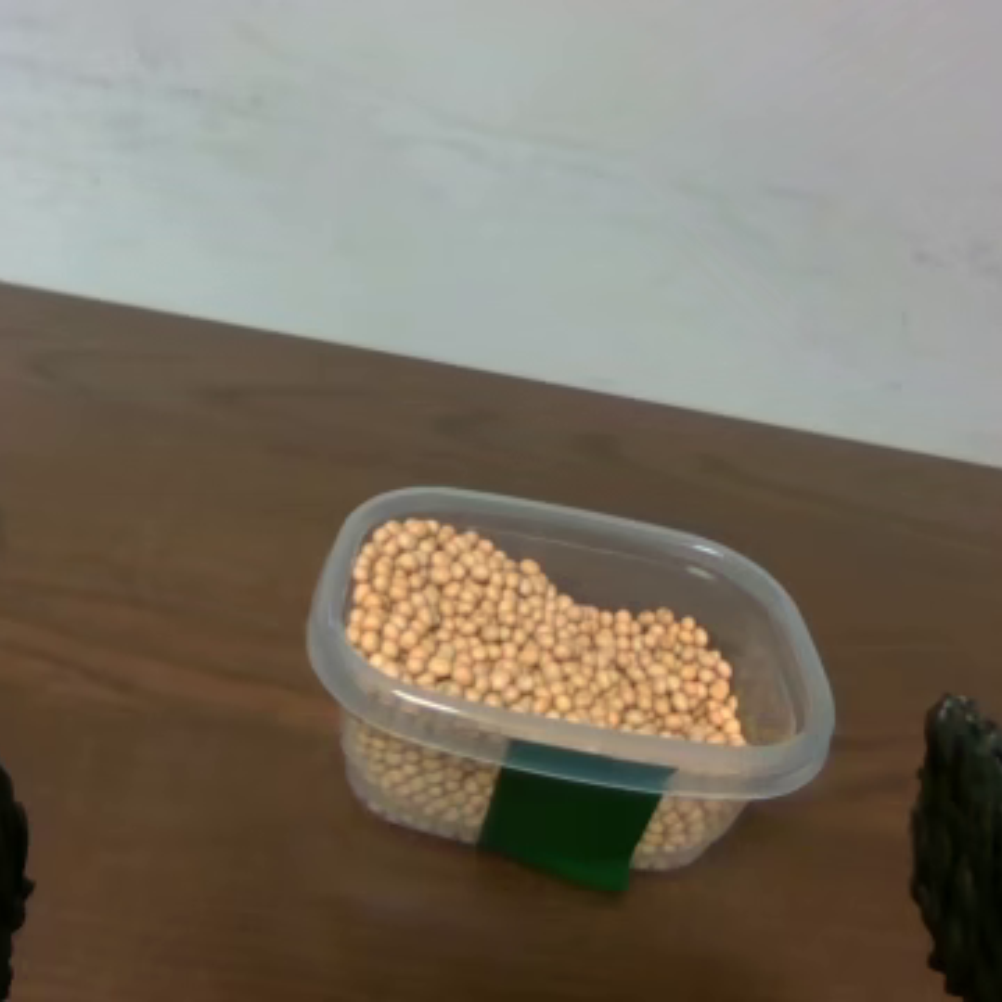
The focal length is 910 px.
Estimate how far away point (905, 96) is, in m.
0.529
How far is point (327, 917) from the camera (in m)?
0.260
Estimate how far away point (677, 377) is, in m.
0.620
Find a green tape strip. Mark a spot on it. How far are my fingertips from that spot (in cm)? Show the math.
Where the fingertips would meet: pixel (446, 828), depth ≈ 9.5 cm
Green tape strip: pixel (563, 825), depth ≈ 26.7 cm
Ahead = object depth - fingertip depth = 26.7 - 9.5 = 17.2 cm
Right of the fingertips ≈ 3.4 cm
Down from the fingertips ≈ 6.2 cm
Distance = √(ahead² + right² + down²) = √(17.2² + 3.4² + 6.2²) = 18.6 cm
